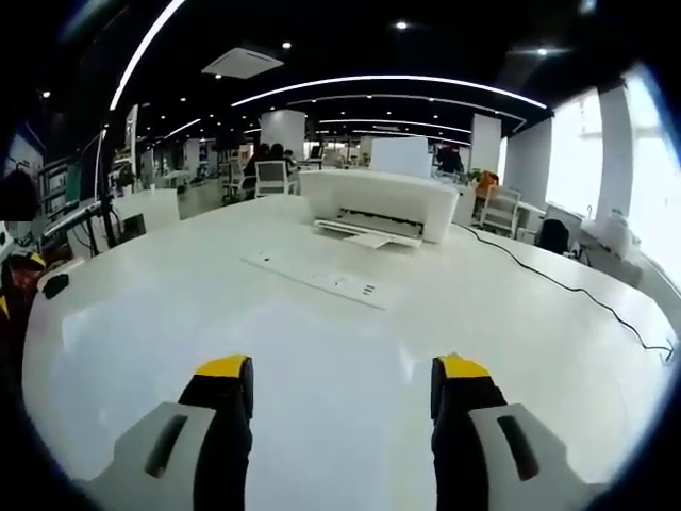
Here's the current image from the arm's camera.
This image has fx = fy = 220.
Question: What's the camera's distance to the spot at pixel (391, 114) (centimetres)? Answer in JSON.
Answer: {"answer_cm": 474.8}

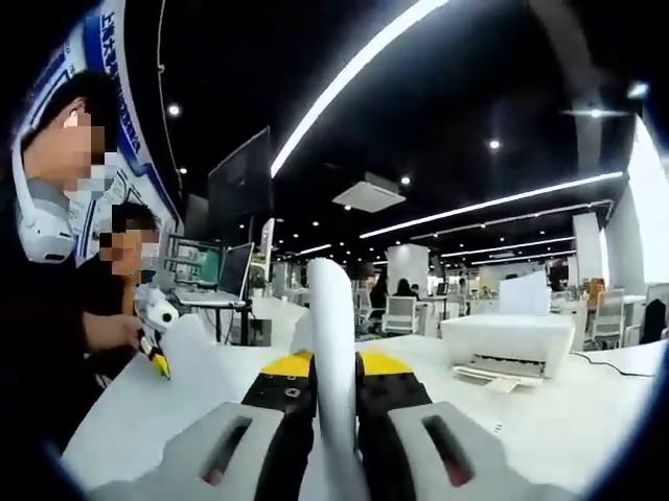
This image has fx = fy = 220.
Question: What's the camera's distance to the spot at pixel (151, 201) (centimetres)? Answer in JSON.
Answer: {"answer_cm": 263.1}

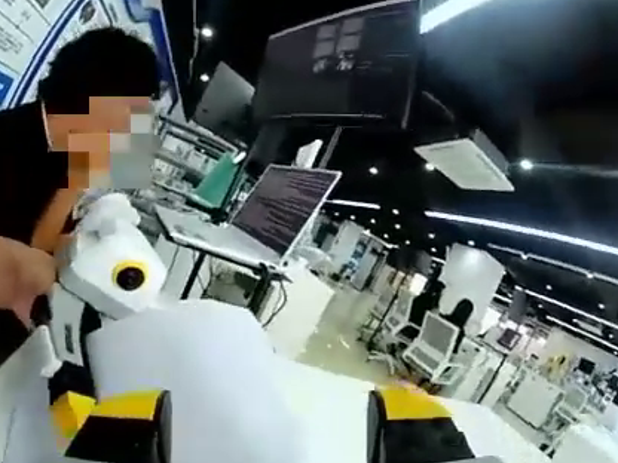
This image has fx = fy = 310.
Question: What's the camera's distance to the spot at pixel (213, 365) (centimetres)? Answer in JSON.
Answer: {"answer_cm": 16.1}

